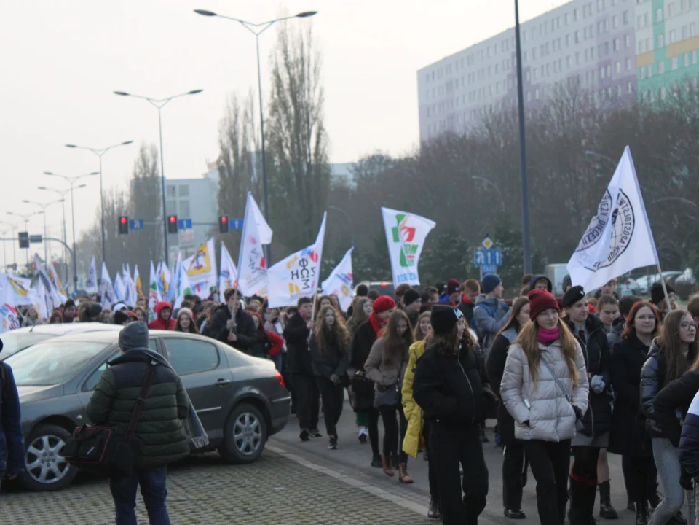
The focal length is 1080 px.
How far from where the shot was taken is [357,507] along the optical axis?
945 centimetres

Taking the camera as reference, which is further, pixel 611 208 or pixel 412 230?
pixel 412 230

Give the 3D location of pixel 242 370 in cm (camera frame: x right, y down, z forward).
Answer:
(-122, 122, 1223)

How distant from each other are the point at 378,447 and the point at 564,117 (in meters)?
50.0

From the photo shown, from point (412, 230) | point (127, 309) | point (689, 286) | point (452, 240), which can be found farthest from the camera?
point (452, 240)

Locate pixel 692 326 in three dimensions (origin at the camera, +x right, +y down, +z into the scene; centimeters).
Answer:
(224, 42, 707)

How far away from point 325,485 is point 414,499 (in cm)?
123

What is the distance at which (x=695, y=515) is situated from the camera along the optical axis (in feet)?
20.0

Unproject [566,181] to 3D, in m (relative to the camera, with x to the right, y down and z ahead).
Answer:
(11.10, -4.12, 55.47)

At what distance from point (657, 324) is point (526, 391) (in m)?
1.73

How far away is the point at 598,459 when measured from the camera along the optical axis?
8.60 m

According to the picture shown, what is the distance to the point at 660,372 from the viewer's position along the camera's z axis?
7054mm

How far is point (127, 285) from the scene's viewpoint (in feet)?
120

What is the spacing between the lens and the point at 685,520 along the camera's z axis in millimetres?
8178

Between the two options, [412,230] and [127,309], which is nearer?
[412,230]

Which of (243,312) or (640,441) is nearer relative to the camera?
(640,441)

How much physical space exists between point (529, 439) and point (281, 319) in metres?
11.1

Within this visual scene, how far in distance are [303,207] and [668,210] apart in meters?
20.5

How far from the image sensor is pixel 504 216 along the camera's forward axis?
46.4 meters

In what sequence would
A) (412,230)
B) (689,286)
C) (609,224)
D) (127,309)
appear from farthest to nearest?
(689,286) > (127,309) > (412,230) > (609,224)

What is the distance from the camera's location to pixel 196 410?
11.5 meters

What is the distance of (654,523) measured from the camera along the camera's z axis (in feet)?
23.3

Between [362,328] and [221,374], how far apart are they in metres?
1.69
